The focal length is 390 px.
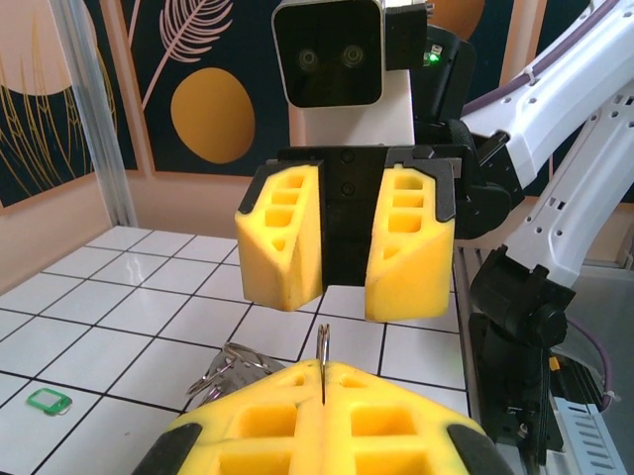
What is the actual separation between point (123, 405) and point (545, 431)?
1.437 feet

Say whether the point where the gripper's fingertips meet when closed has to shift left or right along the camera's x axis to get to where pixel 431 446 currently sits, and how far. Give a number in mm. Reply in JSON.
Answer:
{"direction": "right", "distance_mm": 16}

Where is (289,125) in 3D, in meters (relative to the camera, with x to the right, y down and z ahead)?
(-0.047, -0.213, 0.726)

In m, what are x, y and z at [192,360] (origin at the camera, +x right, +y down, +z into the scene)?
(-0.153, 0.151, 0.488)

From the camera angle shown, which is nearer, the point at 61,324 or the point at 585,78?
the point at 585,78

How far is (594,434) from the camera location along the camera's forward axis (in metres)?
0.39

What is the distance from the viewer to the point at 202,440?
60mm

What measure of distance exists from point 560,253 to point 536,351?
0.362ft

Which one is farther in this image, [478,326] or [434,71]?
[478,326]

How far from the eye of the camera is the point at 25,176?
0.68 m

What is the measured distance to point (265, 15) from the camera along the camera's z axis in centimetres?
65.2

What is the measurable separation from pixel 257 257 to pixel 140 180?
0.83m

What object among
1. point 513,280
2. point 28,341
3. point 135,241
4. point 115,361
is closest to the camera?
point 513,280

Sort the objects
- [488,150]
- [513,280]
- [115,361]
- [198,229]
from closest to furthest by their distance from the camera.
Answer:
[488,150] → [513,280] → [115,361] → [198,229]

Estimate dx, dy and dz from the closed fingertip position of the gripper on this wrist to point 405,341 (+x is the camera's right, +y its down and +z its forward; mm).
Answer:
(117, 100, 419)

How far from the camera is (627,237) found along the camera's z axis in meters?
0.65

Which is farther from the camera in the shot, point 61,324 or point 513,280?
point 61,324

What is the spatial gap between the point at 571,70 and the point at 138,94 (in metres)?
0.75

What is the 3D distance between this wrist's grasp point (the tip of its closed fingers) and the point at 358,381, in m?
0.02

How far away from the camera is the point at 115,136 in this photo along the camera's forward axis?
0.82 meters

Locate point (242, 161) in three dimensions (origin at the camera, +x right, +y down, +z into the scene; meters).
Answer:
(-0.145, -0.156, 0.782)

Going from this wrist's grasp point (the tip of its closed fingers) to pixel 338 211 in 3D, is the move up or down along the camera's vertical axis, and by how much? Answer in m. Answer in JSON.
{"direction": "up", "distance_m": 0.047}

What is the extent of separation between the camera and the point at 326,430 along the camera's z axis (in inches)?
2.47

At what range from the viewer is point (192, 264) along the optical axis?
0.70 metres

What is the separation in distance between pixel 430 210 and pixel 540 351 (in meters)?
0.36

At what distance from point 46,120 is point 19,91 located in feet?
0.20

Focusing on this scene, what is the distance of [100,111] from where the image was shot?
0.79 metres
